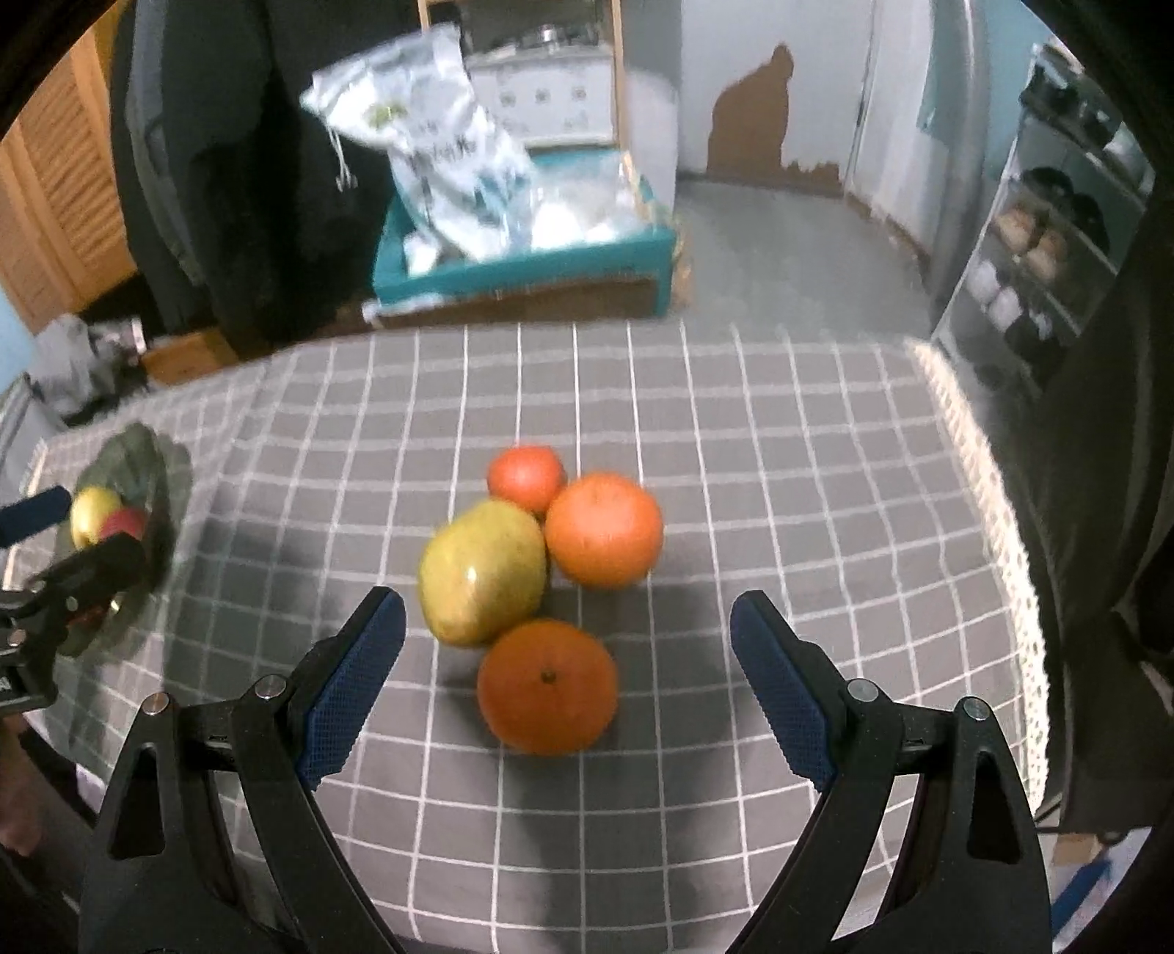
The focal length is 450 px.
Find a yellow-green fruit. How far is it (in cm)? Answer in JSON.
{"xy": [483, 571], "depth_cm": 20.4}
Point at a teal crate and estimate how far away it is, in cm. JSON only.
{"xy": [646, 253], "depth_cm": 46.2}
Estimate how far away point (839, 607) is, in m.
0.23
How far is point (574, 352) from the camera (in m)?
0.32
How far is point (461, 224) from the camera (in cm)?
48.6
